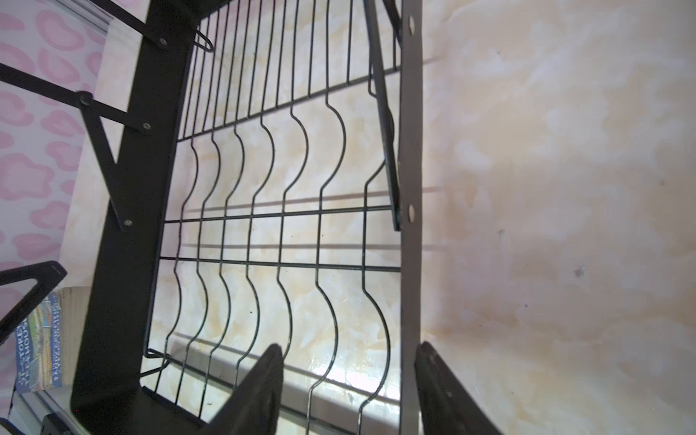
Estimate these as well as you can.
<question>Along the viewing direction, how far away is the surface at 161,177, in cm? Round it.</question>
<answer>25 cm</answer>
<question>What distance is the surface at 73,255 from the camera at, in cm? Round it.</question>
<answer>45 cm</answer>
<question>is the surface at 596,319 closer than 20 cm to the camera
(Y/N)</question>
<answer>Y</answer>
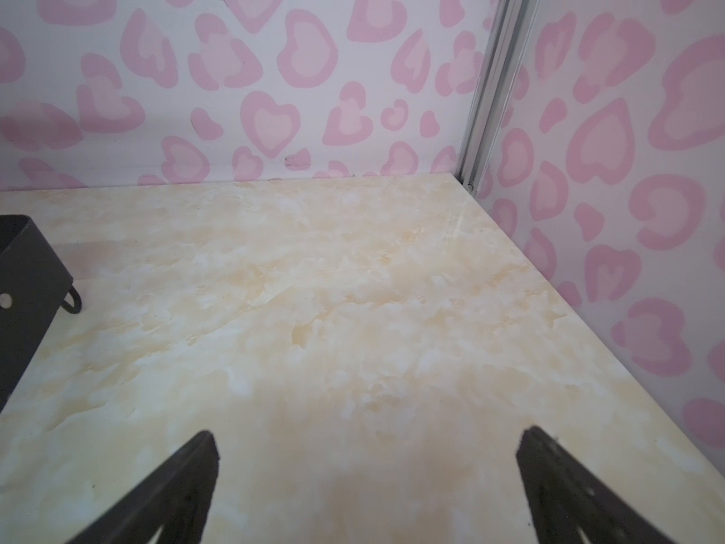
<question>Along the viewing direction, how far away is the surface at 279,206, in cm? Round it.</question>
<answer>36 cm</answer>
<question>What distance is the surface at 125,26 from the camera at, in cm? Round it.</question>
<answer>32 cm</answer>
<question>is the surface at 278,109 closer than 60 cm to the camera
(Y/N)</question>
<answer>Y</answer>
